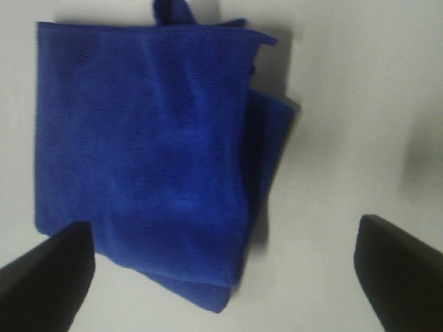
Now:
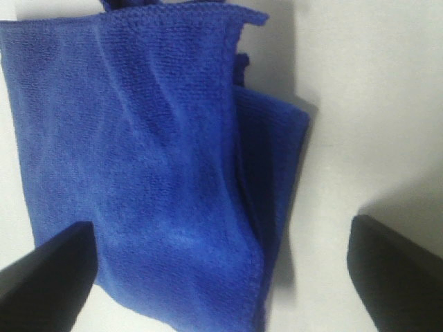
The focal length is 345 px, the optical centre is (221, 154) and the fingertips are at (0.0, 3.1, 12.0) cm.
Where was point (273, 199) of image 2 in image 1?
[261, 170]
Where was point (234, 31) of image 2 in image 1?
[254, 48]
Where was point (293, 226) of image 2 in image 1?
[272, 193]
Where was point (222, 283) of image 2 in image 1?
[214, 235]
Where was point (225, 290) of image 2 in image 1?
[216, 239]
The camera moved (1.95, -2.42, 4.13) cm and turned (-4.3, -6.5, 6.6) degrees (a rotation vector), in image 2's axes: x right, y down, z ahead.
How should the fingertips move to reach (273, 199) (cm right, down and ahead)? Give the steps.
In image 1: (261, 170)
Lens distortion: small
Corrected for the turn = (261, 170) rotated by (4.3, 6.5, -6.6) degrees = (301, 137)
Disparity in y = 137 - 199 = -62 px
Pixels from centre = 137 - 154 = -17 px
Depth = (focal length × move down - pixels from centre × move ahead) / disparity = (345 × (-2.42) - (-17) × 4.13) / (-62) = (-834.9 - (-70.21)) / (-62) = -764.69 / (-62) = 12.3 cm
Right of the camera = (x - centre x) × depth / focal length = (273 - 221) × 12.3 / 345 = 1.9 cm
Down from the camera = (y - centre y) × depth / focal length = (199 - 154) × 12.3 / 345 = 1.6 cm
Offset = (right, down, depth) - fingertips = (1.9, 1.6, 12.3) - (0.0, 3.1, 12.0) = (1.9, -1.5, 0.3) cm
Between the fingers? maybe
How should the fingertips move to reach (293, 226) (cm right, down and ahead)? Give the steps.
In image 1: (272, 193)
Lens distortion: small
Corrected for the turn = (272, 193) rotated by (4.3, 6.5, -6.6) degrees = (315, 159)
Disparity in y = 159 - 226 = -67 px
Pixels from centre = 159 - 154 = 5 px
Depth = (focal length × move down - pixels from centre × move ahead) / disparity = (345 × (-2.42) - 5 × 4.13) / (-67) = (-834.9 - 20.65) / (-67) = -855.55 / (-67) = 12.8 cm
Right of the camera = (x - centre x) × depth / focal length = (293 - 221) × 12.8 / 345 = 2.7 cm
Down from the camera = (y - centre y) × depth / focal length = (226 - 154) × 12.8 / 345 = 2.7 cm
Offset = (right, down, depth) - fingertips = (2.7, 2.7, 12.8) - (0.0, 3.1, 12.0) = (2.7, -0.4, 0.8) cm
Between the fingers? maybe
